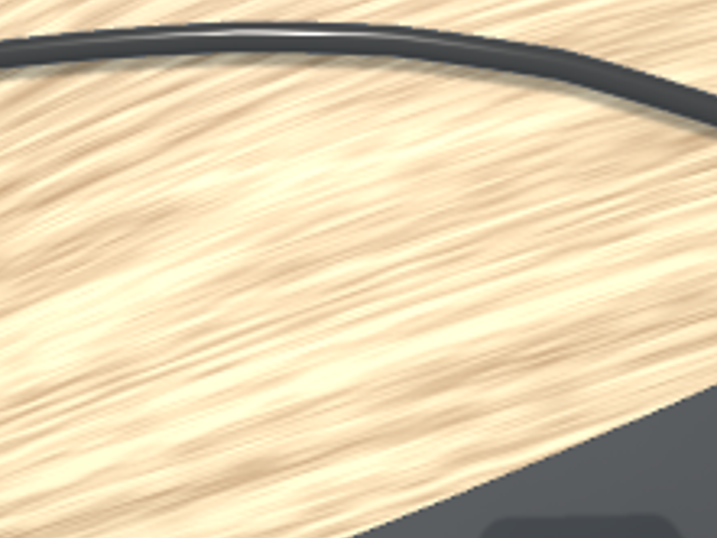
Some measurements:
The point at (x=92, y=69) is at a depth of 12 centimeters.
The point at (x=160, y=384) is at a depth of 12 centimeters.
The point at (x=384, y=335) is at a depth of 12 centimeters.
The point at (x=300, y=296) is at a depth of 12 centimeters.
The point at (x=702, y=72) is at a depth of 11 centimeters.
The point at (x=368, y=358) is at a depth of 12 centimeters.
